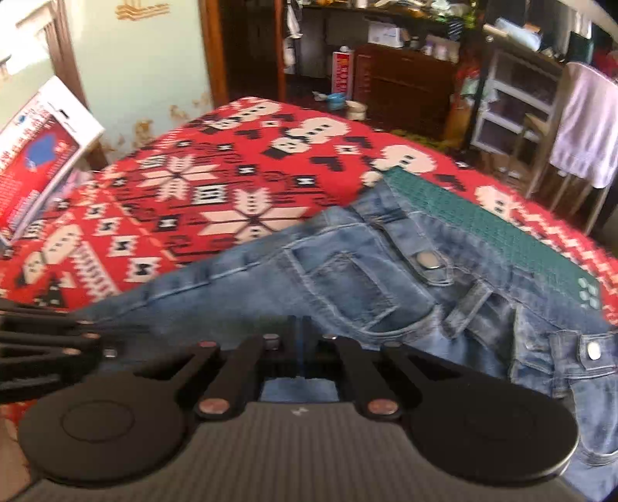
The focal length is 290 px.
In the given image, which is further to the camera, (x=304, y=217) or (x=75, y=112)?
(x=75, y=112)

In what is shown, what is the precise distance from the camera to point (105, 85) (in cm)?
82.1

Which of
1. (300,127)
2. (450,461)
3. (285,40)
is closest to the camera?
(450,461)

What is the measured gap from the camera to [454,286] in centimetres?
18.5

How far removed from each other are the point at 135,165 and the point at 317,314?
320mm

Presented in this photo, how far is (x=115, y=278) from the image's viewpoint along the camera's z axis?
0.682 feet

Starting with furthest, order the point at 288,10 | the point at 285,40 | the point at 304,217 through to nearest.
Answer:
the point at 285,40 > the point at 288,10 > the point at 304,217

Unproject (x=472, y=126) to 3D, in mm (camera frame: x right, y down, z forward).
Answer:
(866, -633, 1141)

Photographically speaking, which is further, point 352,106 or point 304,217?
point 352,106

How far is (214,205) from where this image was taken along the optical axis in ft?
0.879

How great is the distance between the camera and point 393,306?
0.179m

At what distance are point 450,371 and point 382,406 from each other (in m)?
0.028

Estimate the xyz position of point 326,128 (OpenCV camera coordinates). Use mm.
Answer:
(39, -177, 380)

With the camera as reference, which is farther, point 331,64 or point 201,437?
point 331,64

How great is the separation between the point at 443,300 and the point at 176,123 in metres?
1.440

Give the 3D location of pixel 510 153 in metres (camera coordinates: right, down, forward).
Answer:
(1.272, -0.600, 1.305)

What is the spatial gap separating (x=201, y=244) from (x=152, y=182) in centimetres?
13.5

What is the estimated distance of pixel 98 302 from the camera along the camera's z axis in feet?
0.594

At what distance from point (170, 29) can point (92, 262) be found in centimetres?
129.4

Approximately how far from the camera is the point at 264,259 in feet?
0.673

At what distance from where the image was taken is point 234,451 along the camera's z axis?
4.2 centimetres

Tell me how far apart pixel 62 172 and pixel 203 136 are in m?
0.715

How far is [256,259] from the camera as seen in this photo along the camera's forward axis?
8.10 inches
